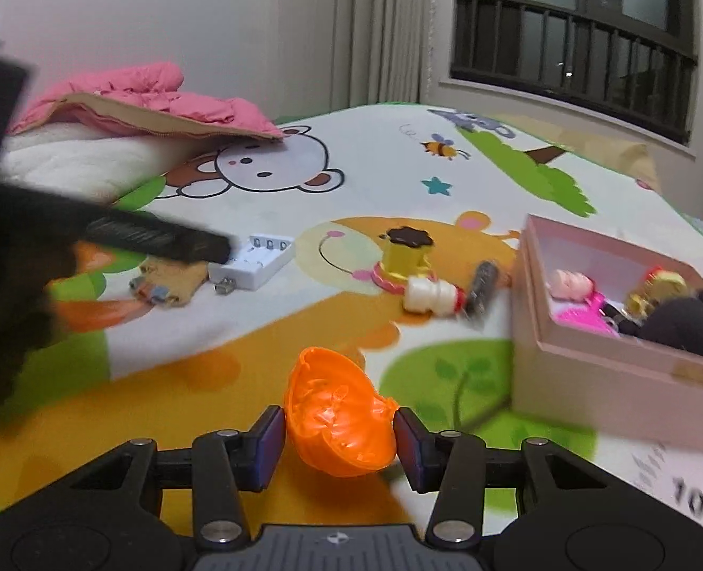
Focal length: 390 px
- what is distance between the dark battery at (483,285) and the cartoon play mat at (384,175)
- approx. 0.294 metres
- what is distance between the cream bottle toy at (429,294) and the gold cup toy at (402,258)
- approx. 0.045 metres
- what is distance between the pink box at (618,377) and the charger at (252,263)
- approx. 0.281 metres
- what is distance between the orange plastic half-shell at (339,420) and pixel (390,415)
- approx. 0.018 metres
- what is distance between pixel (597,275) and pixel (621,236)
- approx. 0.256 metres
- what is distance between pixel (242,121) and pixel (569,68)
- approx. 1.935 metres
